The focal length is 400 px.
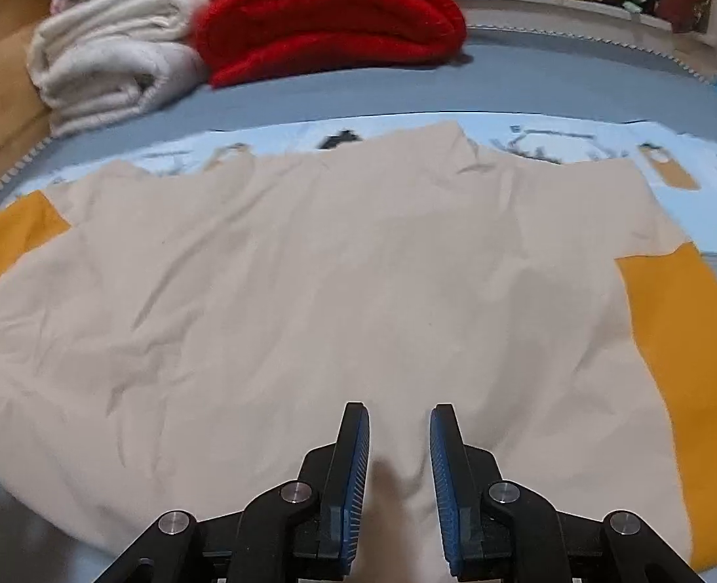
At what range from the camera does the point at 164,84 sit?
755mm

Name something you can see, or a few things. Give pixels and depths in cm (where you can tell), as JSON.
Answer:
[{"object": "red blanket", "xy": [329, 16], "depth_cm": 67.7}, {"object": "large cream shirt", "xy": [296, 291]}]

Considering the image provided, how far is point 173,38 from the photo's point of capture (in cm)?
74.0

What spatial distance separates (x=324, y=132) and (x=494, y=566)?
0.561 meters

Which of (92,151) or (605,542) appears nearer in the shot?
(605,542)

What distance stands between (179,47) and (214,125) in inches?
13.01

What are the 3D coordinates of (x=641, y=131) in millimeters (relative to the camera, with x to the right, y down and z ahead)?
(431, -257, 477)

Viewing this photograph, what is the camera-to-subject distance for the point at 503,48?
2.795 feet

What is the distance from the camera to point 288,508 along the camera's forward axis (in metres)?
0.073

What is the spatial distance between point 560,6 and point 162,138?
3.939 feet

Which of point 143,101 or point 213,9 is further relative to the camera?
point 143,101

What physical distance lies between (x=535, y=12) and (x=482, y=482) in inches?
54.66

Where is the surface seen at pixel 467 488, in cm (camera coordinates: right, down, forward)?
(2.4, 4.4, 8.0)

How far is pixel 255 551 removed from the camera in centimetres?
6.1

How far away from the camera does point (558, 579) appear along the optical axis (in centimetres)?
4.9

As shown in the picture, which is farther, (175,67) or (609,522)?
(175,67)

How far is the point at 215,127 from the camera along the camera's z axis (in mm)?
639

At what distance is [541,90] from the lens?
23.85 inches
